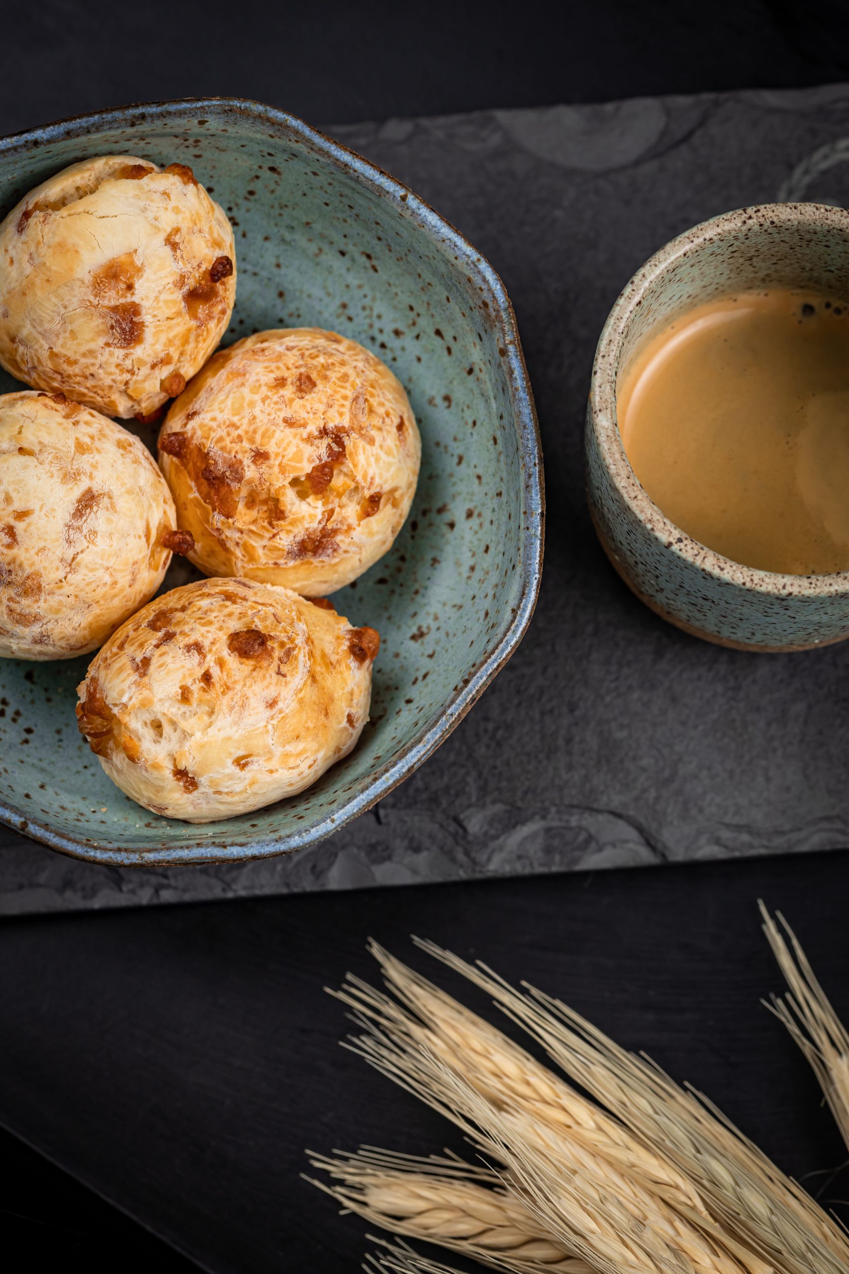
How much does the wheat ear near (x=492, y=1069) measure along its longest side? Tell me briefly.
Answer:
Best guess, 9.8 centimeters.
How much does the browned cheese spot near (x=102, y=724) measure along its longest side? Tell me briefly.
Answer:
Best guess, 1.9 centimeters.
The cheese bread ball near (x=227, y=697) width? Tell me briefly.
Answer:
Roughly 5.9 centimeters.
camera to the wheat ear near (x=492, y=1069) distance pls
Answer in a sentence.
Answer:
It's about 36.4 centimeters away.
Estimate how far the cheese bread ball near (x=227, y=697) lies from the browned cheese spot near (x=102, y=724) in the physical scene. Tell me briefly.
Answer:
Somewhere around 2.7 centimeters.
